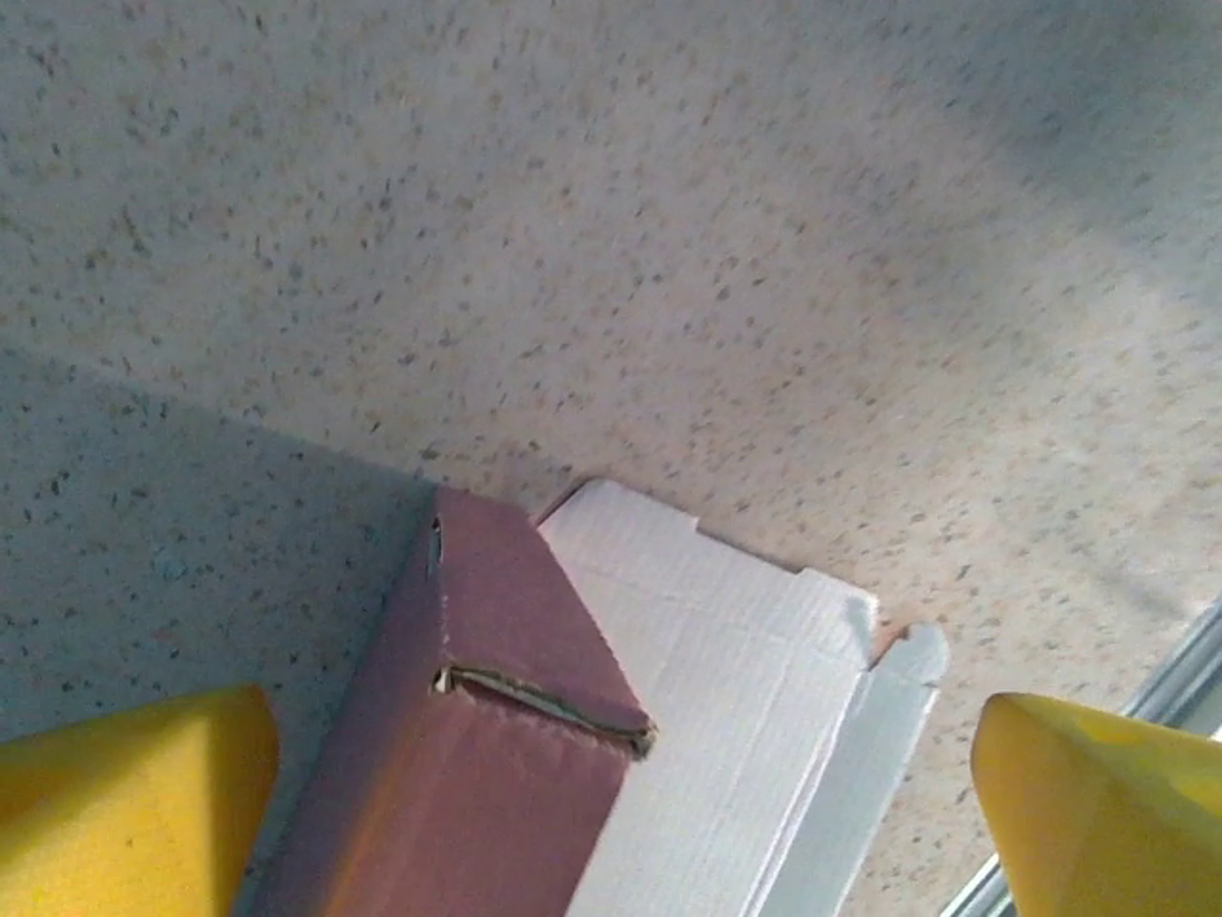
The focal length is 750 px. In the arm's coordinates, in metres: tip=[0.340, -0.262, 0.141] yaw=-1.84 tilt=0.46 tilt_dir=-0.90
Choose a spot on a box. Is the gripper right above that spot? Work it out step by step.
Box: pixel (489, 726)
Going straight down, the gripper lands at: (621, 730)
Error right in the picture ~ -0.017 m
Error up in the picture ~ 0.004 m
Picture right, in the arm's axes = (cos(yaw), sin(yaw)) = (cos(-1.84), sin(-1.84)) = (-0.266, -0.964)
Picture up, in the arm's axes = (-sin(yaw), cos(yaw)) = (0.964, -0.266)
Move = error right * picture right + error up * picture up = -0.017 * (-0.266, -0.964) + 0.004 * (0.964, -0.266) = (0.008, 0.015) m
New position = tip + move = (0.340, -0.262) + (0.008, 0.015) = (0.348, -0.247) m
Length of the move = sqrt(0.008**2 + 0.015**2) = 0.017 m
Lined up (within 0.02 m)? 0.017 < 0.02, so yes
